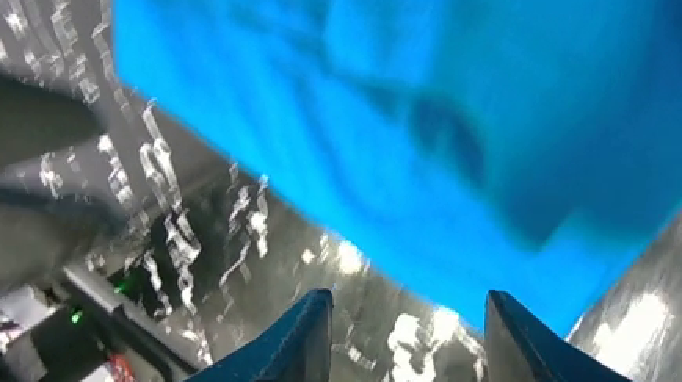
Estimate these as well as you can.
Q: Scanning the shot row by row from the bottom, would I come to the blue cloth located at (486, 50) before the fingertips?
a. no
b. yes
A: a.
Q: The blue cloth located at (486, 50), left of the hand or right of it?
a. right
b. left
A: a.
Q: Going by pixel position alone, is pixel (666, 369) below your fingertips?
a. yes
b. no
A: a.
